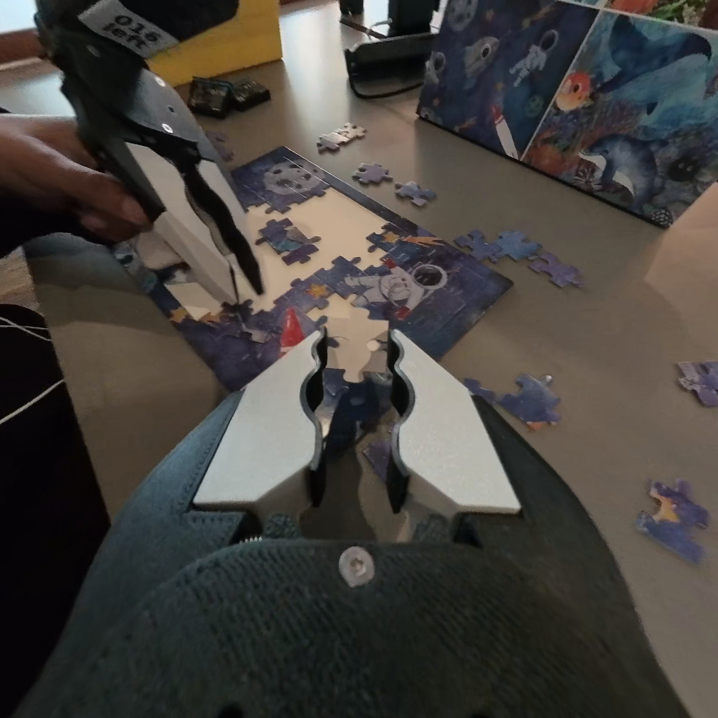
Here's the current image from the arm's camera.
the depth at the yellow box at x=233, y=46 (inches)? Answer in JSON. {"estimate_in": 16.9}
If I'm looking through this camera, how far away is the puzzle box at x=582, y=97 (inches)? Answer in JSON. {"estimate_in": 10.7}
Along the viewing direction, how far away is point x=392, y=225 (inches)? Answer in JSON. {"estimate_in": 11.0}
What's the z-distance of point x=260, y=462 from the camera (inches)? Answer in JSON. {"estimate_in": 2.8}
